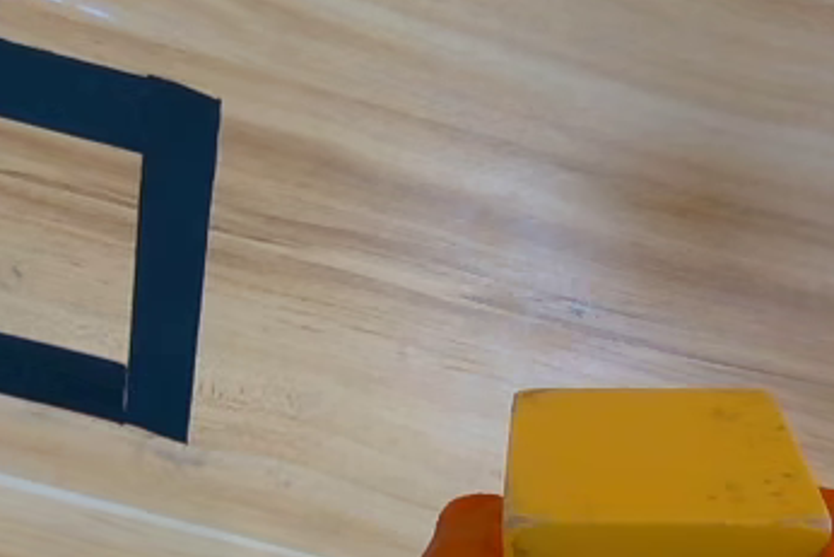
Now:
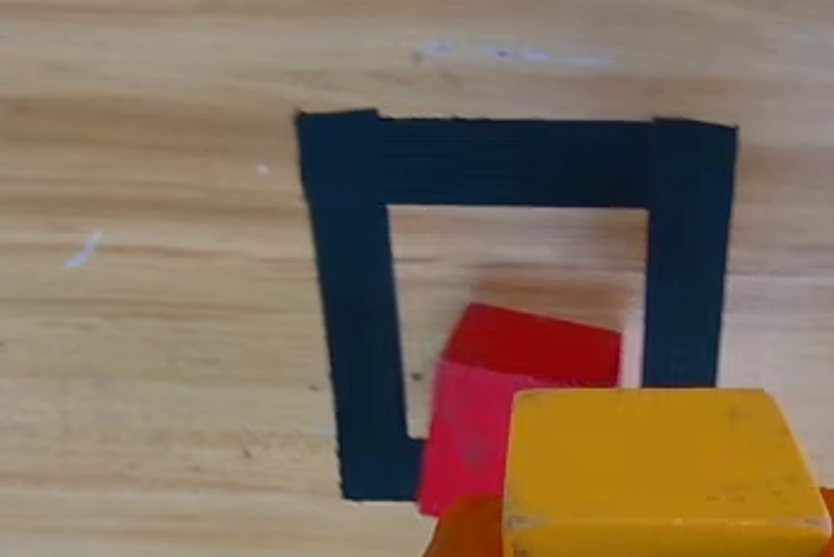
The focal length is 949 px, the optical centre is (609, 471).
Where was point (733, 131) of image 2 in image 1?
[217, 102]
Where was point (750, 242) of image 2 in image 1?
[228, 202]
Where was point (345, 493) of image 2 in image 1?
out of view
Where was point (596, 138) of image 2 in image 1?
[98, 80]
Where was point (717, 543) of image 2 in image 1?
moved
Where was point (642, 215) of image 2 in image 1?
[137, 158]
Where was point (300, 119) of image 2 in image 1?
out of view
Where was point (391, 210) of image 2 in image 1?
out of view
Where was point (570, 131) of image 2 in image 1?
[75, 68]
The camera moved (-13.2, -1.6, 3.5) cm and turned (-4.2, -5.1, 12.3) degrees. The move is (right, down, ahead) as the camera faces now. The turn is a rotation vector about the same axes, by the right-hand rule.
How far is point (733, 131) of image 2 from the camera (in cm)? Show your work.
Match in image 1: (217, 102)
Lens distortion: small
Without the rotation = (217, 102) rotated by (4.2, 5.1, -12.3) degrees = (227, 119)
Disparity in x = 227 - 733 = -506 px
Pixels from centre = 227 - 609 = -382 px
Depth = (focal length * move right - pixels from centre * move ahead) / disparity = (949 * (-13.2) - (-382) * 3.5) / (-506) = (-12526.8 - (-1337)) / (-506) = -11189.8 / (-506) = 22.1 cm
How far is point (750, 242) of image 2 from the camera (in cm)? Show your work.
Match in image 1: (228, 202)
Lens distortion: small
Without the rotation = (228, 202) rotated by (4.2, 5.1, -12.3) degrees = (261, 214)
Disparity in x = 261 - 750 = -489 px
Pixels from centre = 261 - 609 = -348 px
Depth = (focal length * move right - pixels from centre * move ahead) / disparity = (949 * (-13.2) - (-348) * 3.5) / (-489) = (-12526.8 - (-1218)) / (-489) = -11308.8 / (-489) = 23.1 cm
